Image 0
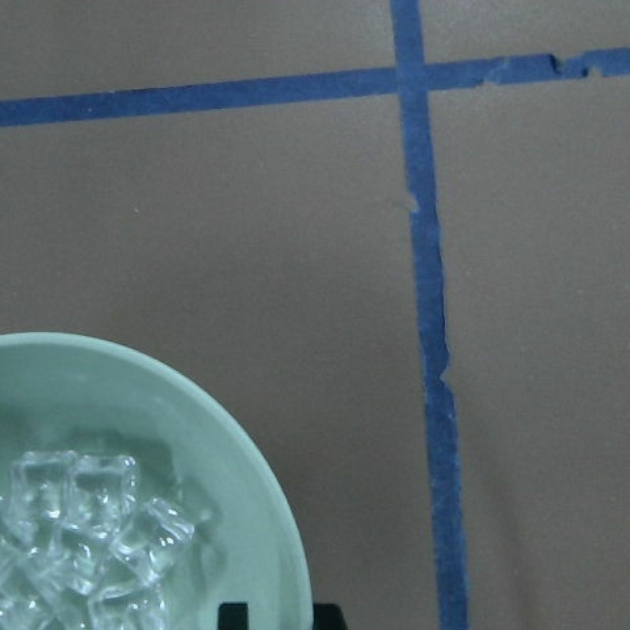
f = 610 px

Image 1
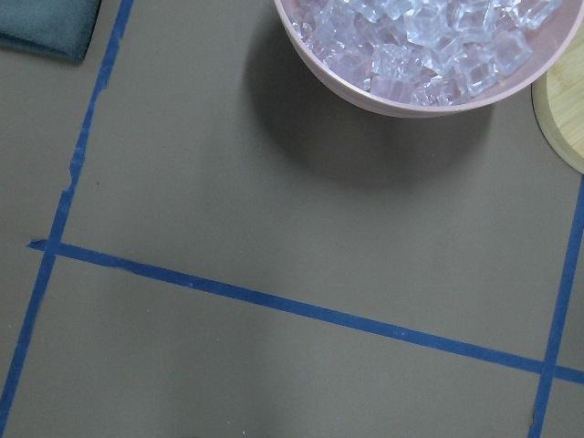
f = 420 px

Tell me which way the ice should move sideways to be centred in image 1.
left
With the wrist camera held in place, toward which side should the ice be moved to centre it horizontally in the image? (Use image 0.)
right
